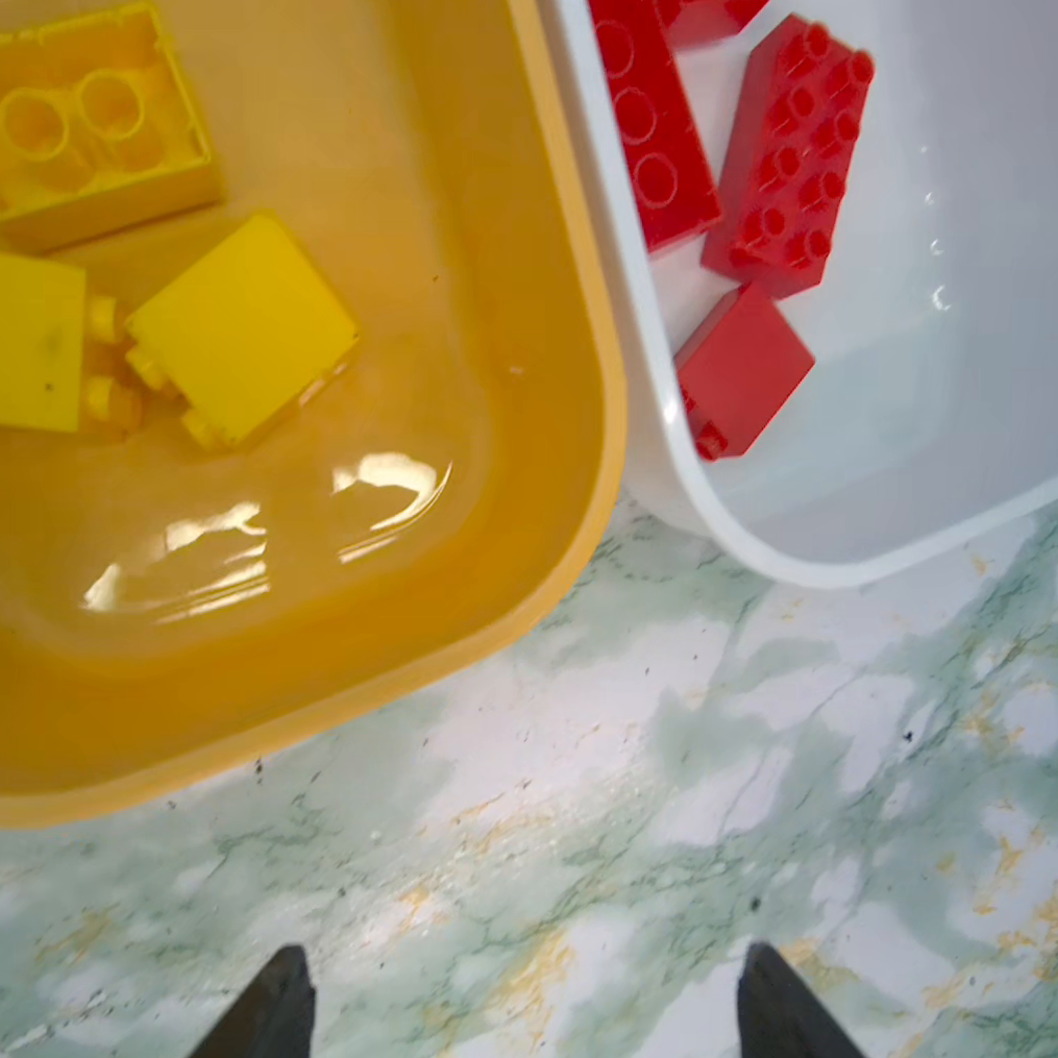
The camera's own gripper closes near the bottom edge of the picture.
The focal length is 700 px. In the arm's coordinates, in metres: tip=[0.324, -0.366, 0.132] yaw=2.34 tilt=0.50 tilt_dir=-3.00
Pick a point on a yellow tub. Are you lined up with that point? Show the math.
Yellow tub: pixel (560, 324)
Spot straight below the gripper: (388, 742)
Error right in the picture ≈ 0.030 m
Error up in the picture ≈ 0.099 m
Picture right, in the arm's axes = (cos(yaw), sin(yaw)) = (cos(2.34), sin(2.34)) = (-0.696, 0.718)
Picture up, in the arm's axes = (-sin(yaw), cos(yaw)) = (-0.718, -0.696)
Move = error right × picture right + error up × picture up = 0.030 × (-0.696, 0.718) + 0.099 × (-0.718, -0.696) = (-0.092, -0.047) m
New position = tip + move = (0.324, -0.366) + (-0.092, -0.047) = (0.232, -0.413) m
Length of the move = √((-0.092)² + (-0.047)²) = 0.103 m
Lined up (within 0.02 m)? 0.103 ≥ 0.02, so no
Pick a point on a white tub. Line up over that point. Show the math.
White tub: pixel (1048, 324)
Spot straight below the gripper: (388, 742)
Error right in the picture ≈ 0.200 m
Error up in the picture ≈ 0.117 m
Picture right, in the arm's axes = (cos(yaw), sin(yaw)) = (cos(2.34), sin(2.34)) = (-0.696, 0.718)
Picture up, in the arm's axes = (-sin(yaw), cos(yaw)) = (-0.718, -0.696)
Move = error right × picture right + error up × picture up = 0.200 × (-0.696, 0.718) + 0.117 × (-0.718, -0.696) = (-0.223, 0.062) m
New position = tip + move = (0.324, -0.366) + (-0.223, 0.062) = (0.101, -0.304) m
Length of the move = √((-0.223)² + 0.062²) = 0.231 m
Lined up before moving (within 0.02 m)? 0.231 ≥ 0.02, so no
